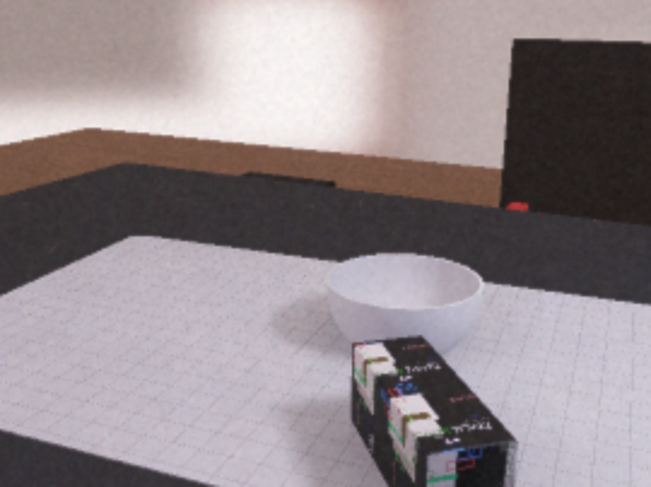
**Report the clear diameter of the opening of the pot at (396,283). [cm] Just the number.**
9.9

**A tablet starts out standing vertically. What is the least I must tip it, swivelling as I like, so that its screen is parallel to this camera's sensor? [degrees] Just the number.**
18

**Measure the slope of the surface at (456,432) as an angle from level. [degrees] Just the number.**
0

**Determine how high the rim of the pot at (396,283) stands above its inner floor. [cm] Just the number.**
3.9

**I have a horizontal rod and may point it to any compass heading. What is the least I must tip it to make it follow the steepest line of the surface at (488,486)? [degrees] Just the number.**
90

